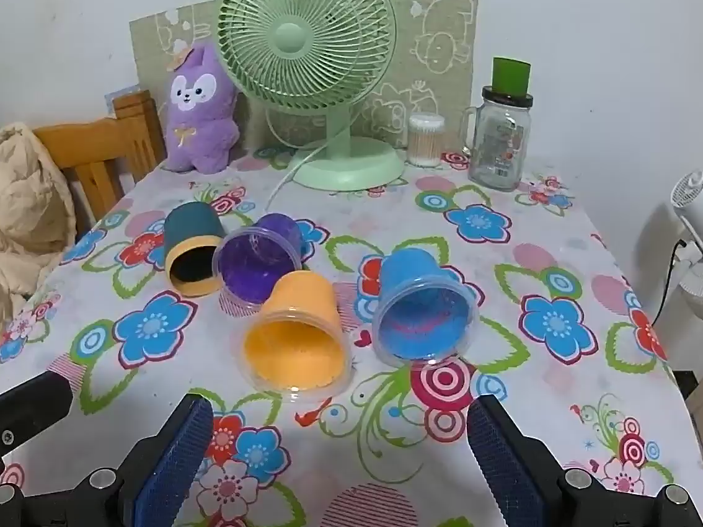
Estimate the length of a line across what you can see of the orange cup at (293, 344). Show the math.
Real size ~ 9.0 cm
Edge pixels: (283, 276), (301, 395)
Size in pixels = sqrt((301 - 283)**2 + (395 - 276)**2) = 120 px
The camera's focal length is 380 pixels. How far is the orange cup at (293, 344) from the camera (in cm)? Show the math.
Distance from the camera = focal length * real size / size in pixels = 380 * 9.0 / 120 = 28.5 cm
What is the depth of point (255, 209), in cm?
47.8
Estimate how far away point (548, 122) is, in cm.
54.6
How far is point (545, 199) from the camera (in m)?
0.486
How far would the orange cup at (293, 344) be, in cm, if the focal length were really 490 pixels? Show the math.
Distance from the camera = focal length * real size / size in pixels = 490 * 9.0 / 120 = 36.8 cm
